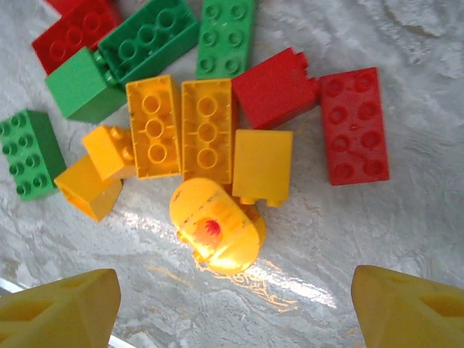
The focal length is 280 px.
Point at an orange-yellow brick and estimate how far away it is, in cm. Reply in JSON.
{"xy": [154, 98], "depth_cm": 18.3}
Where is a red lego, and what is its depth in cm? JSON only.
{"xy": [350, 96], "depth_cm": 15.9}
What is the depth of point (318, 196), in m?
0.183
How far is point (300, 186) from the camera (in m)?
0.185
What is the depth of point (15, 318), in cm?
7.0
